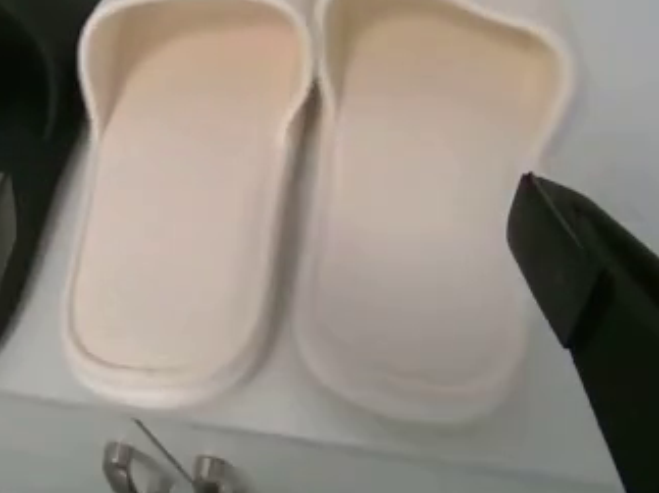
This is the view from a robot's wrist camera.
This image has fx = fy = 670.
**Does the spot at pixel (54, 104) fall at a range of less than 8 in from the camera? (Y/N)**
N

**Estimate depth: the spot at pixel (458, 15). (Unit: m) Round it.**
Approximately 0.36 m.

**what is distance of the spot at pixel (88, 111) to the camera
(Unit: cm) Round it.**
Its depth is about 32 cm.

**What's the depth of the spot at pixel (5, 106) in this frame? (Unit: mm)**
That's 322 mm.

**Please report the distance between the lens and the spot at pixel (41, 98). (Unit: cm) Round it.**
Roughly 32 cm from the viewpoint.

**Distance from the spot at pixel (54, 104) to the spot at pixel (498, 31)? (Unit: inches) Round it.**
Around 9 in.

